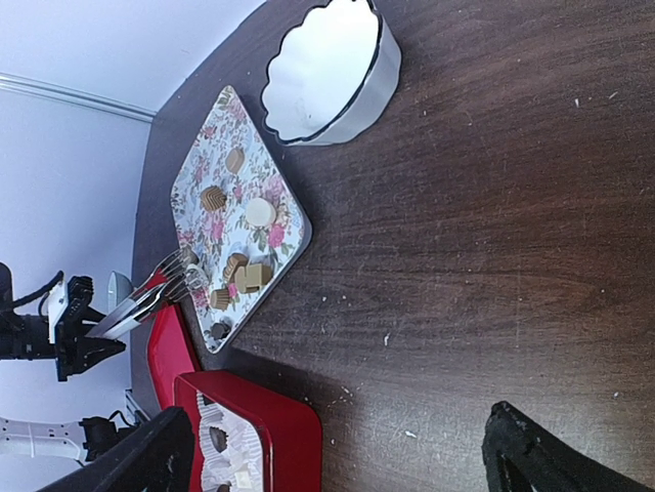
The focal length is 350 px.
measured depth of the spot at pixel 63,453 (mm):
408
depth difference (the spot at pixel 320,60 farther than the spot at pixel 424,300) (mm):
80
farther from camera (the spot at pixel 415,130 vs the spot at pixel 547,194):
spot at pixel 415,130
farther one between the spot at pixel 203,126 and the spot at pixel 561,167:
spot at pixel 203,126
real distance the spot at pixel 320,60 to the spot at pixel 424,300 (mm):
234
